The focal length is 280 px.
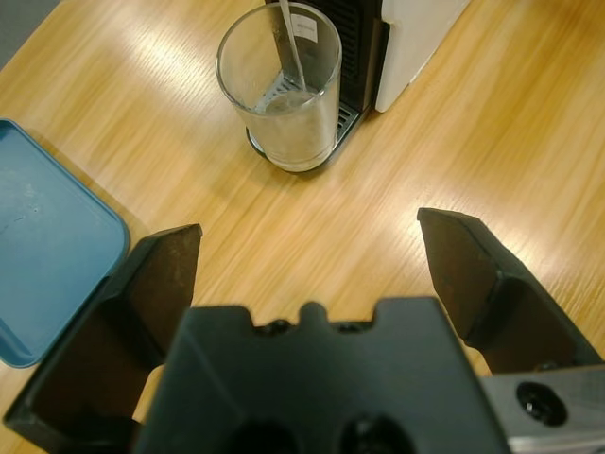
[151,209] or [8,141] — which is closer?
[151,209]

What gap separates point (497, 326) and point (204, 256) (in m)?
0.230

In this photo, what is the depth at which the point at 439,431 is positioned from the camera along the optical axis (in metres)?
0.039

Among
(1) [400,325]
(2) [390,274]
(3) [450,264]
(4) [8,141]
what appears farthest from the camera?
(4) [8,141]

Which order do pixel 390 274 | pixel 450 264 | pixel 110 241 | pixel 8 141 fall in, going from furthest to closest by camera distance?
pixel 8 141 → pixel 110 241 → pixel 390 274 → pixel 450 264

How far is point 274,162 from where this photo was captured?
237 millimetres

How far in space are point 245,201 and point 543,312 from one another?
0.232 metres

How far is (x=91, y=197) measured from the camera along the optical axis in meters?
0.270

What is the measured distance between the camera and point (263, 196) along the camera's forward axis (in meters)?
0.260

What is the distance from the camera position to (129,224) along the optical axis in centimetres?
26.8

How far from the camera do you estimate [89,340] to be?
0.216 ft

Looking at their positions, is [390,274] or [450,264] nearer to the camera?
[450,264]

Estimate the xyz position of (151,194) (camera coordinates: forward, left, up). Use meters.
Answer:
(0.271, 0.152, 0.049)

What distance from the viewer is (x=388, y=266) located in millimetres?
238

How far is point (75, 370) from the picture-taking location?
0.201 ft

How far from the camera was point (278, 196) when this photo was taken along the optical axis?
10.17 inches

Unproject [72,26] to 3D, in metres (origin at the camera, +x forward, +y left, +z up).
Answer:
(0.319, 0.281, 0.260)

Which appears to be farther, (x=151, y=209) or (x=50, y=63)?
(x=50, y=63)

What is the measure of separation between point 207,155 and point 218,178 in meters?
0.027

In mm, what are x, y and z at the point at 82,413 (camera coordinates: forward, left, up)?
(62, 51, -38)

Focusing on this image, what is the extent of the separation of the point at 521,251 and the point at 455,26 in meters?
0.224

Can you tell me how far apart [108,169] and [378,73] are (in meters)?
0.268

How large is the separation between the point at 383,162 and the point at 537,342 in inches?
8.32
